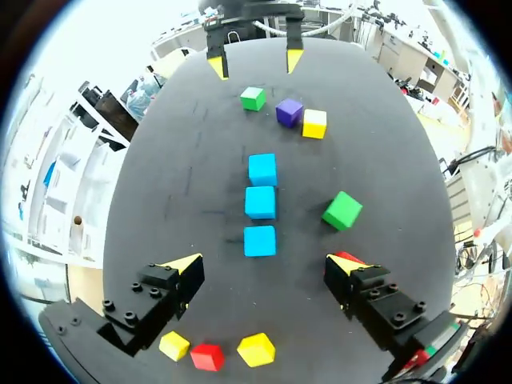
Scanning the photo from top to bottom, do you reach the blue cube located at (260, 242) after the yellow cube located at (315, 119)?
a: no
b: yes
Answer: b
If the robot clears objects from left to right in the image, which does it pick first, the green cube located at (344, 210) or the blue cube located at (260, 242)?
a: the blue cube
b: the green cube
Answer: a
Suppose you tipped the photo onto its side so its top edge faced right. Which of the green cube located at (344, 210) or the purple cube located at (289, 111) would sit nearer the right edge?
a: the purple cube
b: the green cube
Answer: a
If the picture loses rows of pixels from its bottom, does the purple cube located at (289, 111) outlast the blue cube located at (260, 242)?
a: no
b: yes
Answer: b
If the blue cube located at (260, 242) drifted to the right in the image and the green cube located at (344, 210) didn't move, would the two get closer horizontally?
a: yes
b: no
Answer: a
